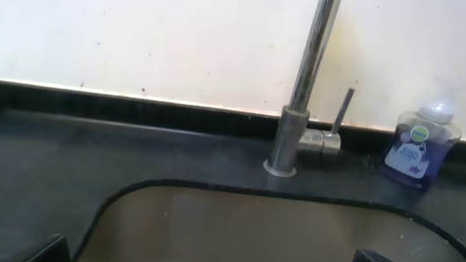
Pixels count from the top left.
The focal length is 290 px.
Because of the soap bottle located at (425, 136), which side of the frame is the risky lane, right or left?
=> right
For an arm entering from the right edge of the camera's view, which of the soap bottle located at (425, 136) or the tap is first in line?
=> the soap bottle
